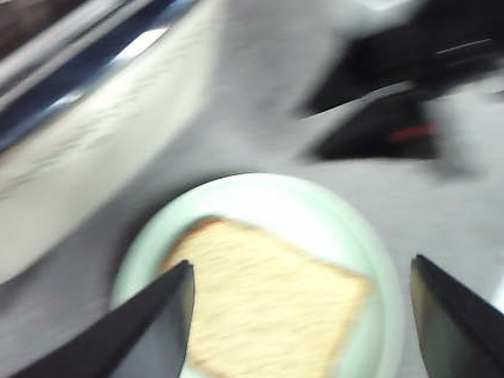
> If this image were displayed mirrored, would the toaster show up on the right or left half?
right
> If I nudge the toaster horizontally to increase its separation from the gripper, does it move right or left?
left
